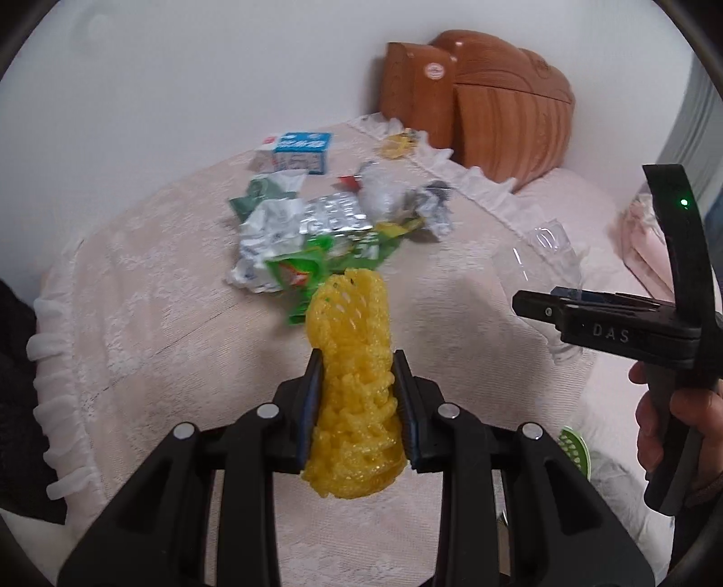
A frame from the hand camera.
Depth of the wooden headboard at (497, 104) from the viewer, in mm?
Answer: 539 mm or so.
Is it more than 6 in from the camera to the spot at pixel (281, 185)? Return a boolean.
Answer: true
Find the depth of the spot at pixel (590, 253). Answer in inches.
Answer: Maybe 11.3 in.
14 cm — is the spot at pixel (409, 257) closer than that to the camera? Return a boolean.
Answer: false
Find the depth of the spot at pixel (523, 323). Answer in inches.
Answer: Roughly 9.7 in.
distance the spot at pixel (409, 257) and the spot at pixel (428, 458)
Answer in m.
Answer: About 0.244 m.
